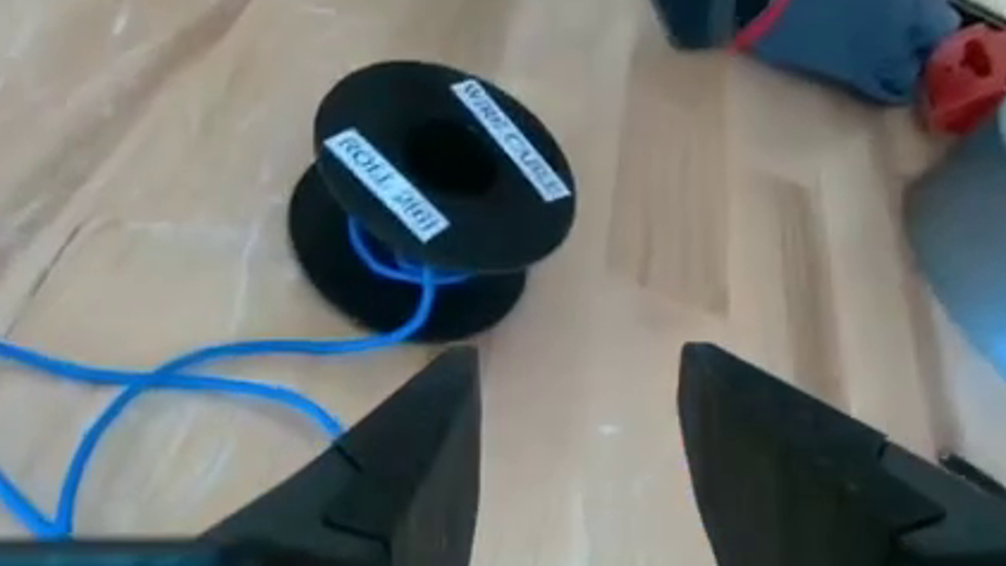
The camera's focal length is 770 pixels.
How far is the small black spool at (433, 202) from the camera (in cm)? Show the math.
True size ~ 7.0 cm
Edge pixels: (396, 325), (472, 76)
Apparent size = sqrt((472 - 396)**2 + (325 - 76)**2) = 260 px
Distance = focal length * true size / apparent size = 770 * 7.0 / 260 = 20.7 cm
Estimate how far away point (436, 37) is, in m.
0.268
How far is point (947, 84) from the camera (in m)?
0.353
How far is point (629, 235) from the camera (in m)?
0.246
